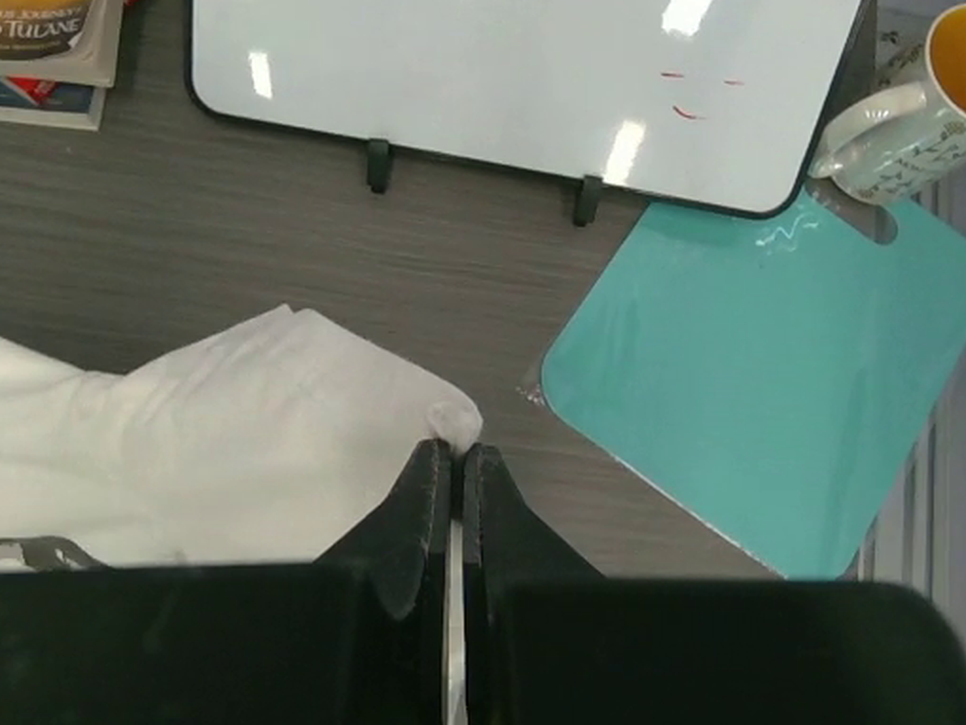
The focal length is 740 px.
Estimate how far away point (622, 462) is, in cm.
49.9
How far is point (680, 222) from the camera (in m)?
0.536
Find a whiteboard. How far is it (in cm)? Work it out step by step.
Location: (654, 55)
Edge pixels: (192, 64), (838, 64)
Apparent span = 838 − 192 = 646 px
Real span ≈ 41.3 cm
Depth = focal length × real span / apparent span = 740 × 41.3 / 646 = 47.3 cm
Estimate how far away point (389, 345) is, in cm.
49.5
